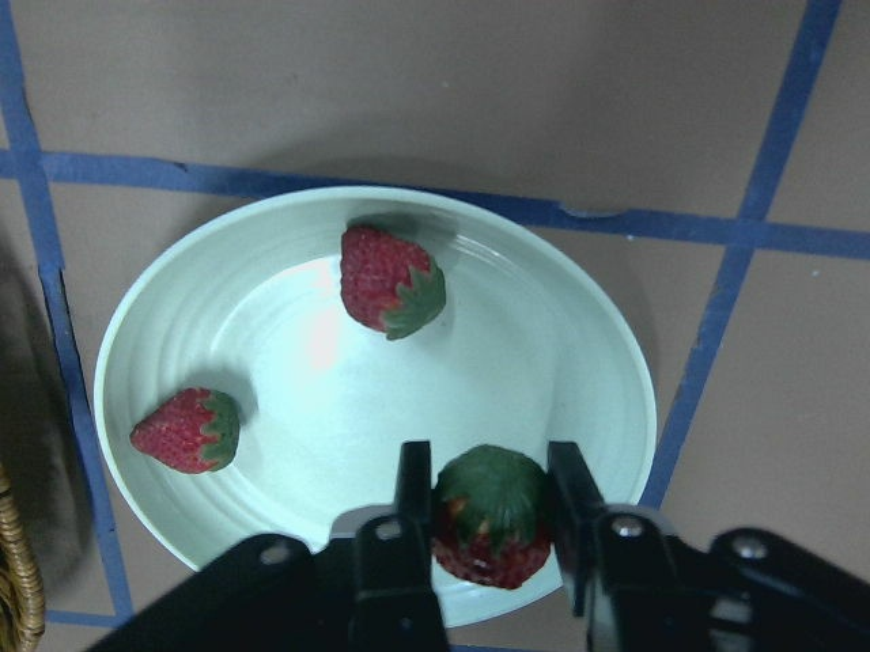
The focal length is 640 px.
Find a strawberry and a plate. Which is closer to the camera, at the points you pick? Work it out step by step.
Strawberry: pixel (394, 295), depth ≈ 19.0 cm
Plate: pixel (530, 360), depth ≈ 22.8 cm
Comparison: 19.0 < 22.8
Closer to the camera: strawberry
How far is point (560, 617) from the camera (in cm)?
30.8
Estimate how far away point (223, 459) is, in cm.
22.8
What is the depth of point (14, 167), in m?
0.206
